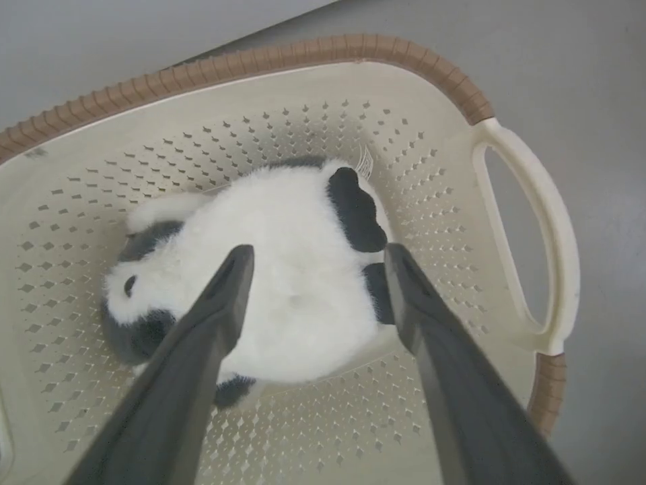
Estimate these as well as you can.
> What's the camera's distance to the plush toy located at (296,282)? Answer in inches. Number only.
8.0
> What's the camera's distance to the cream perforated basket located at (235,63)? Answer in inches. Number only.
6.8
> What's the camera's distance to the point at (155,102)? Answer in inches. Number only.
7.1
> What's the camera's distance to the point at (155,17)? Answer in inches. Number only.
9.2
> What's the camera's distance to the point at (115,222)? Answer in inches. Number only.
10.4
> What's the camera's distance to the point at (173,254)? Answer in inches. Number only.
8.0
